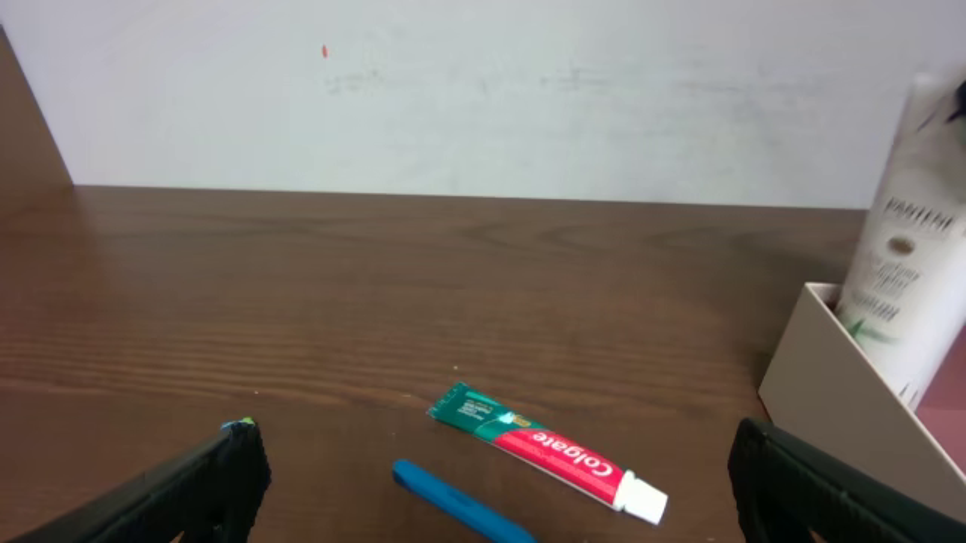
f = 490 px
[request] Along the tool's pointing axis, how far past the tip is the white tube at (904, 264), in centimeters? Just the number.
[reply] 13.3
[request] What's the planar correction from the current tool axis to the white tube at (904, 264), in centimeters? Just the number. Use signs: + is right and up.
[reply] (19.3, -2.3)
